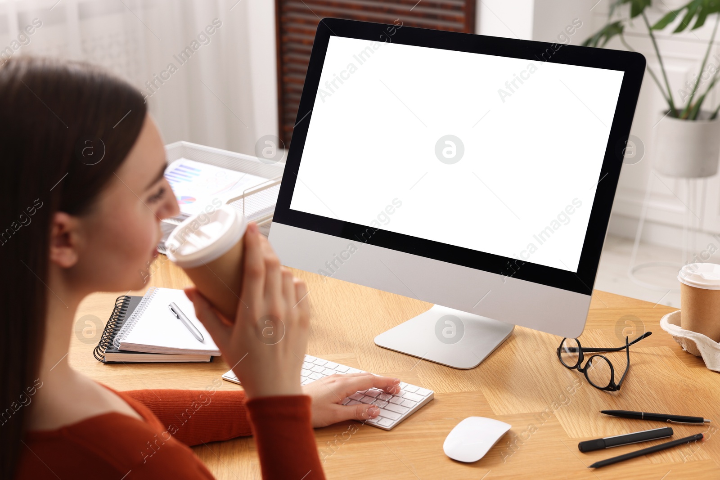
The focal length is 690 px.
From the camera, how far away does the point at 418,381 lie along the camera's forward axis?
1034 millimetres

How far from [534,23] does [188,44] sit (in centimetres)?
151

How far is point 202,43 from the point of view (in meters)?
3.15

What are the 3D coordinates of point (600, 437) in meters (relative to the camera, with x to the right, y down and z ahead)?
(0.31, 0.26, 0.90)

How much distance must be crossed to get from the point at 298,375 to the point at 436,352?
0.45 meters

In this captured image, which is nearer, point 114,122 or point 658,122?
point 114,122

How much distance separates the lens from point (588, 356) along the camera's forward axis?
1094 mm

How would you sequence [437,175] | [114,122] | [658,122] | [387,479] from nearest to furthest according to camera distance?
[114,122], [387,479], [437,175], [658,122]

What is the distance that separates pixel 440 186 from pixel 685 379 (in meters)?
0.47

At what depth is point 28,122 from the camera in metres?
0.55

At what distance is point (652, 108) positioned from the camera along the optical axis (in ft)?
10.1

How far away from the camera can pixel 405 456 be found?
2.82 ft

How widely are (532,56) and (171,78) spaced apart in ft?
7.68

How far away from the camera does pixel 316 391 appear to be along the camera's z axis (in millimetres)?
946

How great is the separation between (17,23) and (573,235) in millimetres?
2245

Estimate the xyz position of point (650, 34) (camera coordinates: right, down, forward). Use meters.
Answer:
(1.11, -0.79, 2.62)

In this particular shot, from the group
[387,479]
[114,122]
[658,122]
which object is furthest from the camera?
[658,122]

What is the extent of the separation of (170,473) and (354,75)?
0.76 metres

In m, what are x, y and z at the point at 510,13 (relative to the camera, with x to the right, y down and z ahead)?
(0.60, -0.91, 2.74)

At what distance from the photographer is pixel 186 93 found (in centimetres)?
316

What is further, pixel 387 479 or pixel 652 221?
pixel 652 221

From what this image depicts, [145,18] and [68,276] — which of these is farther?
[145,18]

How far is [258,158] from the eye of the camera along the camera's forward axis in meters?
1.58
